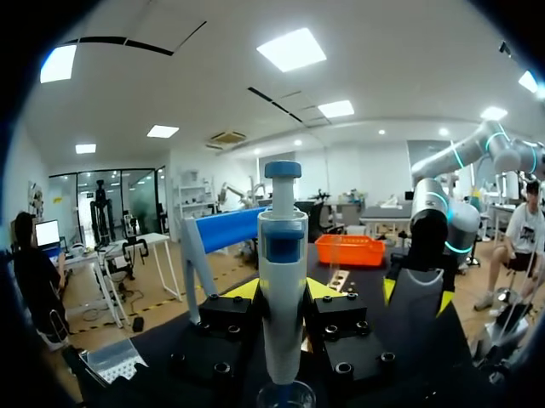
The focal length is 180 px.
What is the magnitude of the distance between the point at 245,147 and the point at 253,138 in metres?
0.396

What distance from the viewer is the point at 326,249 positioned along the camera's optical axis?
0.719 meters

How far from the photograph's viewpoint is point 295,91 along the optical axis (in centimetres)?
230.1

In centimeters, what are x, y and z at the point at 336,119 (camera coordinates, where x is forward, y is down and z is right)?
(346.6, -205.5, 121.9)

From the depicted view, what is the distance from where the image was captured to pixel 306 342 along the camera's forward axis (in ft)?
0.928

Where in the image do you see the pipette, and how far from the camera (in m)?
(283, 289), 0.075 m

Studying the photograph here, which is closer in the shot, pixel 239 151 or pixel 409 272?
pixel 409 272

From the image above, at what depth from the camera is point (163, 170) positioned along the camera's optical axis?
468.7 cm

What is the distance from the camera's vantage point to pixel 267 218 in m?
0.081

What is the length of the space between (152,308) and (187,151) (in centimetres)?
445.6

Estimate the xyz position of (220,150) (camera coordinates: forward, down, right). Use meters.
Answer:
(5.184, -1.931, -1.872)

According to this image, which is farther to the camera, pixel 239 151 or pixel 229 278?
pixel 239 151

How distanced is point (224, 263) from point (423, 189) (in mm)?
2920

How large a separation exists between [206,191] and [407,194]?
574.8cm

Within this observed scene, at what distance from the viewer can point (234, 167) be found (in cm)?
604.2

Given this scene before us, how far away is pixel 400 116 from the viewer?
2852 mm

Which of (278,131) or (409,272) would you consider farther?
(278,131)

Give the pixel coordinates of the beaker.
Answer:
(285, 396)

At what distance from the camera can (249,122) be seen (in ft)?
11.357
